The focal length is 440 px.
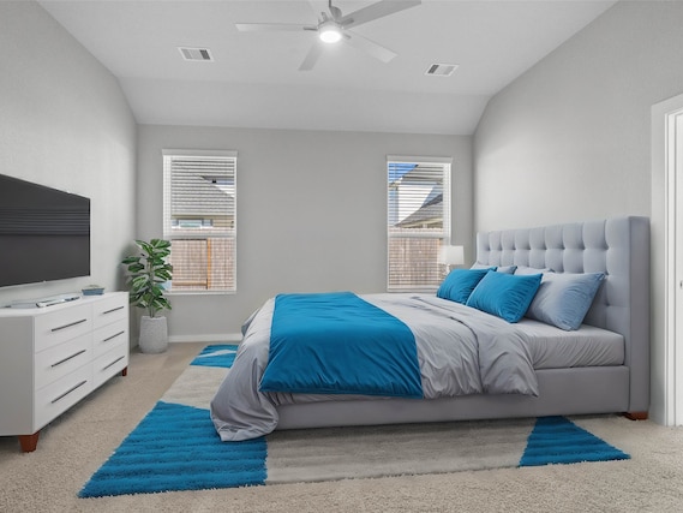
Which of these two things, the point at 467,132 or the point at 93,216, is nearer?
the point at 93,216

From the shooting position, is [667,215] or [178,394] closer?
[667,215]

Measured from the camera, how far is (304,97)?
4866 millimetres

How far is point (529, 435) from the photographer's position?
252cm

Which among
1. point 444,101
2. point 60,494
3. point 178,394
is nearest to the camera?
point 60,494

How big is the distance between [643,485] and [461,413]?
903 millimetres

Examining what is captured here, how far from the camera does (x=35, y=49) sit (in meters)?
3.12

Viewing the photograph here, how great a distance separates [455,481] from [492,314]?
1397 mm

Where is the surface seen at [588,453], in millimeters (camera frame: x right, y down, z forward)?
(1306, 1040, 2290)

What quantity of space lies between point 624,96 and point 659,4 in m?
0.56

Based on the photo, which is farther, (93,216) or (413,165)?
(413,165)

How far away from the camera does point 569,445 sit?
7.83ft

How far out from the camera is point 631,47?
2.93 m

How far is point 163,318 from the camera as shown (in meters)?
4.76

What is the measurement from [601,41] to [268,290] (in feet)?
13.2

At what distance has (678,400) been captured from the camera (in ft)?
8.89

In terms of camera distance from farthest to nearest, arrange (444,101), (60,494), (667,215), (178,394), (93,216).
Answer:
(444,101) → (93,216) → (178,394) → (667,215) → (60,494)

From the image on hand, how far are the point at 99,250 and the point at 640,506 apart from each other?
4351 mm

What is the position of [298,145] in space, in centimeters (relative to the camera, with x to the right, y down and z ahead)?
(-52, -134, 529)

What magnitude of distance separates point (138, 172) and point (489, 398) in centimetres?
450

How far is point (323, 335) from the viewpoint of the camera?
2.44 meters

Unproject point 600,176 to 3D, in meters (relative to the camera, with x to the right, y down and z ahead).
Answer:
(1.95, -0.60, 3.25)

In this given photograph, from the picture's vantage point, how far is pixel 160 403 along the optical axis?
310cm
